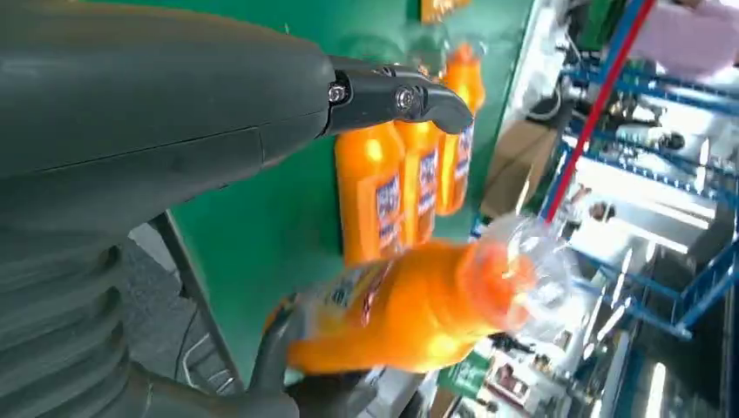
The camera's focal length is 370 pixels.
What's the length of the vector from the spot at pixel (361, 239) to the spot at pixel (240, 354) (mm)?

186 millimetres

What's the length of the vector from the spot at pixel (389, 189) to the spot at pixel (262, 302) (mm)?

192 millimetres

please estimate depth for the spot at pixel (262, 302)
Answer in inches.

16.3 inches

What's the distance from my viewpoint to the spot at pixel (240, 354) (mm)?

413 millimetres

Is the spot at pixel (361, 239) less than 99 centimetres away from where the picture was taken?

Yes

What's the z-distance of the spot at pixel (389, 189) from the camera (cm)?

44.2 centimetres

